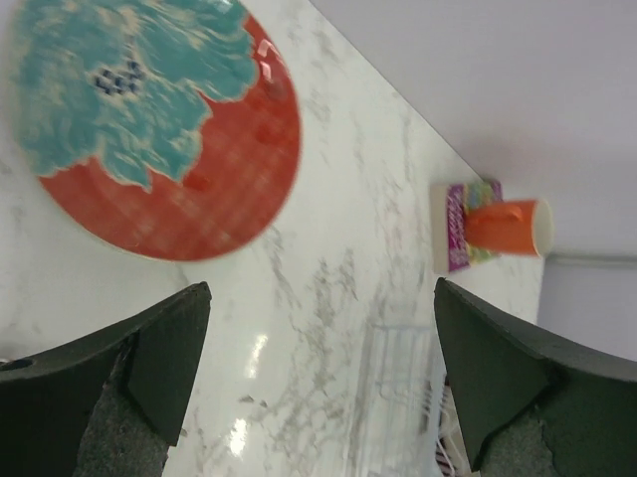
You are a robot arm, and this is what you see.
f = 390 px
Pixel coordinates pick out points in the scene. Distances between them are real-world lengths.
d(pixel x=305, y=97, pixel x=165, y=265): 0.217 m
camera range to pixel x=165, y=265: 0.300 m
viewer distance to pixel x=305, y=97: 0.396 m
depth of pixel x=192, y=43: 0.297 m
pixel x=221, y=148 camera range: 0.318 m
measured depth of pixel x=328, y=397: 0.428 m
